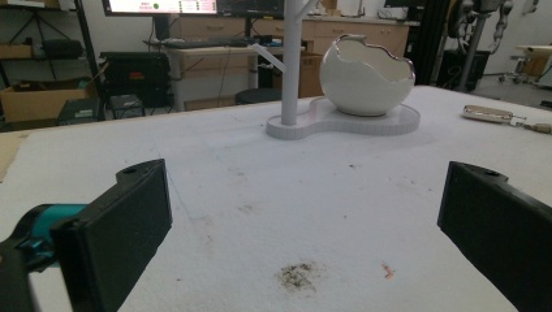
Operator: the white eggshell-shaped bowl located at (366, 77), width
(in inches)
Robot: 4.8
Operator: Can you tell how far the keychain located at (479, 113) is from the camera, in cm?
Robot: 45.5
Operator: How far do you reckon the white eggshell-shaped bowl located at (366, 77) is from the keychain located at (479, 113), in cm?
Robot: 23.6
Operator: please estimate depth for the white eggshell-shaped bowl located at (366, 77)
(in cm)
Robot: 36.1
